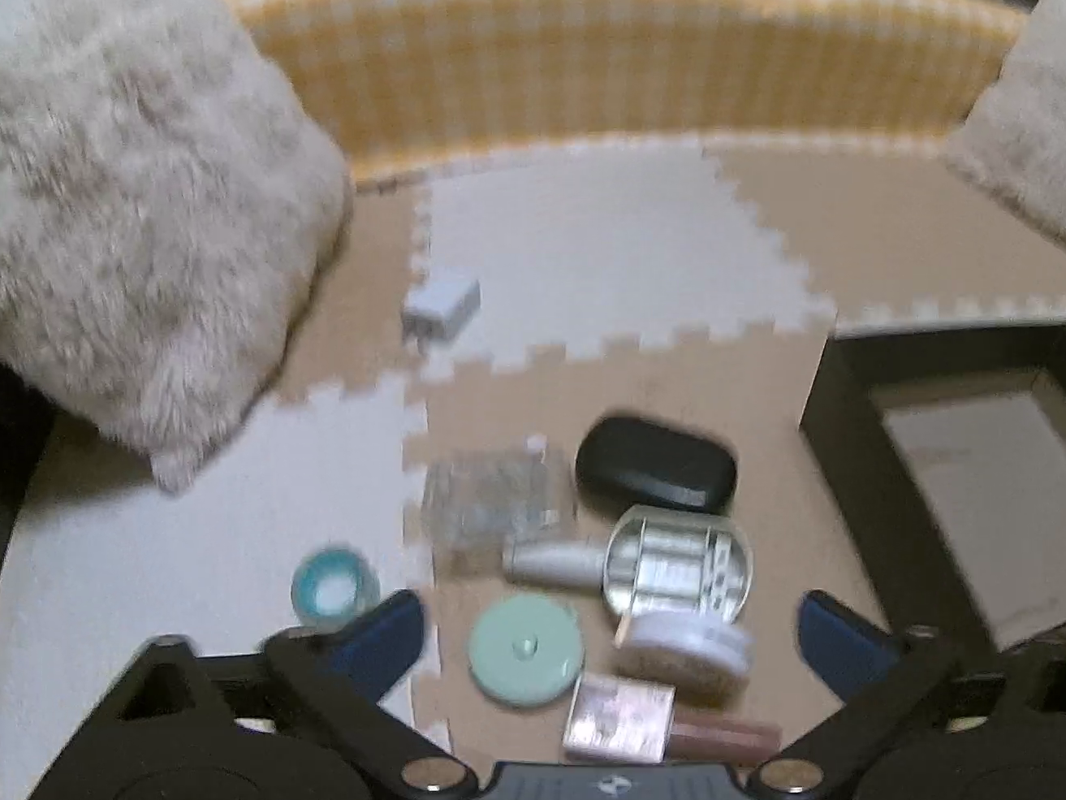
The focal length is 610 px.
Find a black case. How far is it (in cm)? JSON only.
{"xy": [655, 467], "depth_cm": 28.6}
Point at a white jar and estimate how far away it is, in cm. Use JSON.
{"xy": [692, 648], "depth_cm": 20.8}
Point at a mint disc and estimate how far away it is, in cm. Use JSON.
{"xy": [524, 650], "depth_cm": 24.6}
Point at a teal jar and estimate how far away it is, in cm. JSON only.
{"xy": [333, 587], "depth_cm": 27.0}
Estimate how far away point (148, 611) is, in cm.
25.3
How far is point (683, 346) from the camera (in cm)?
38.1
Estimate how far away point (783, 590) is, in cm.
27.7
